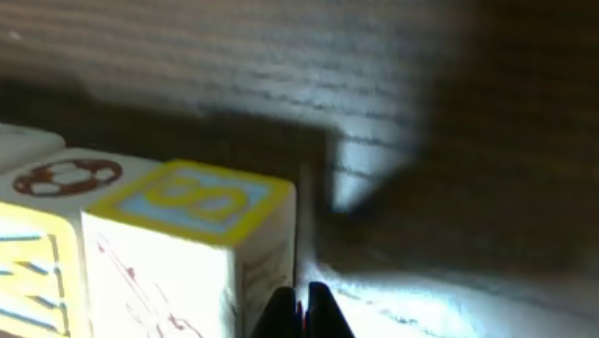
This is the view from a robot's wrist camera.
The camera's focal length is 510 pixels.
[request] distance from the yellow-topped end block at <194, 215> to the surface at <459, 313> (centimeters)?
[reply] 5.5 cm.
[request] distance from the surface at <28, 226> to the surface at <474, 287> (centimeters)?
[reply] 8.2 cm.
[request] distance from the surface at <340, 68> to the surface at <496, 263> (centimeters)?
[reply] 4.6 cm.
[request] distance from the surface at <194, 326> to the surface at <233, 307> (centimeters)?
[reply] 0.8 cm.
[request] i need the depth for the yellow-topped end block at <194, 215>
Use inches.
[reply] 3.4 in.
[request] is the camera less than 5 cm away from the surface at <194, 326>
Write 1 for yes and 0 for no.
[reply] 0
